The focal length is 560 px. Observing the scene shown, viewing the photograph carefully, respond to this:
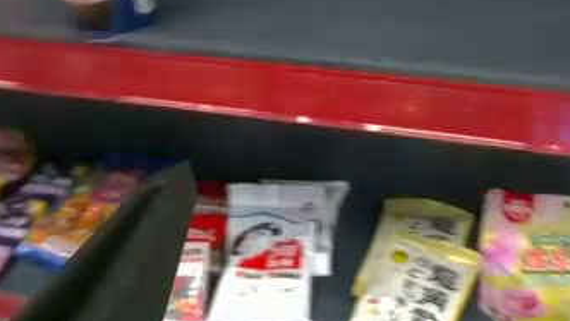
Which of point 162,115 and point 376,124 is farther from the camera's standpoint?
point 162,115

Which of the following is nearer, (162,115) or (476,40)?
(476,40)

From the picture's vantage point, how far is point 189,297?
2.525ft

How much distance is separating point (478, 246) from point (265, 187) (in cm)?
32.1

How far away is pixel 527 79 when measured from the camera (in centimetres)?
35.3

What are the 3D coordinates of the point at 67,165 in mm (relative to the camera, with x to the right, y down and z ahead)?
(-371, 12, 1056)

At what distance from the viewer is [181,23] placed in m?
0.48

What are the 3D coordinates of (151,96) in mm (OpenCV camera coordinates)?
(-97, -47, 451)

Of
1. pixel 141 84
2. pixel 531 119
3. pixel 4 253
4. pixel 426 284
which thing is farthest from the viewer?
pixel 4 253

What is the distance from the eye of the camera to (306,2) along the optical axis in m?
0.49

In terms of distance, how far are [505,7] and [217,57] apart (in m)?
0.23

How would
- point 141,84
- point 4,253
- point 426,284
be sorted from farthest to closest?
point 4,253
point 426,284
point 141,84

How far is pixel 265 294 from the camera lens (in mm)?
754

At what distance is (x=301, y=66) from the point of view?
407mm

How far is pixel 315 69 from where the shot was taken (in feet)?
1.32

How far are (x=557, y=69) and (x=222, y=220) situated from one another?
0.58 metres

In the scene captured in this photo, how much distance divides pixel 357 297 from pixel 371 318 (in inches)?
2.08

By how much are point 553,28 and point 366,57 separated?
0.15 m

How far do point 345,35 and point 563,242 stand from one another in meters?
0.35

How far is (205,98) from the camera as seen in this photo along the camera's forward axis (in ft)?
1.43

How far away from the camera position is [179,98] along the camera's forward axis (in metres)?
0.44

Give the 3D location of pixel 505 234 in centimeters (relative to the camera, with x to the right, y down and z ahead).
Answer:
(24.4, 8.1, 59.5)

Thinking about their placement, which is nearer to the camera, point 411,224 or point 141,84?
point 141,84
